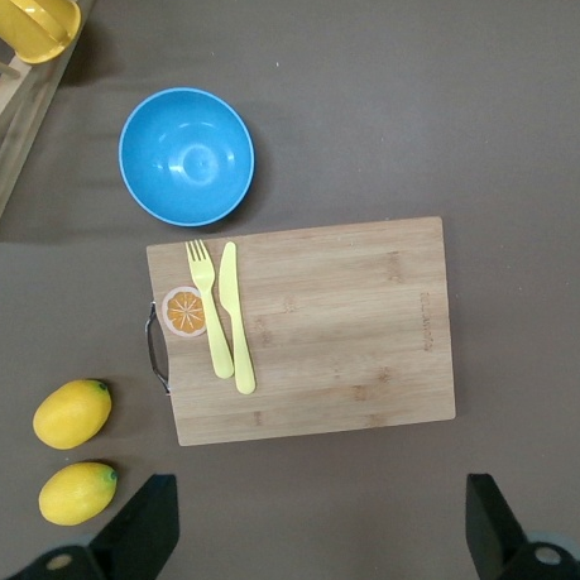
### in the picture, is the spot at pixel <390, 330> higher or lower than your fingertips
Higher

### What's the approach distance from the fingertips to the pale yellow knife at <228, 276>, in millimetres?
384 millimetres

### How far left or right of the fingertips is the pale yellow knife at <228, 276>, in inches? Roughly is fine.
5 inches to the left

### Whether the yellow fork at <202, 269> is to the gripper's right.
Nope

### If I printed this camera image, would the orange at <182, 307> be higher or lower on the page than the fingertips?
Higher

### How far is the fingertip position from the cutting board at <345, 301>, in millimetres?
394 millimetres

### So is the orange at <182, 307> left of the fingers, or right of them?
Left

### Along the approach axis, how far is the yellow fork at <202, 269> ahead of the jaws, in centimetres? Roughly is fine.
38 centimetres

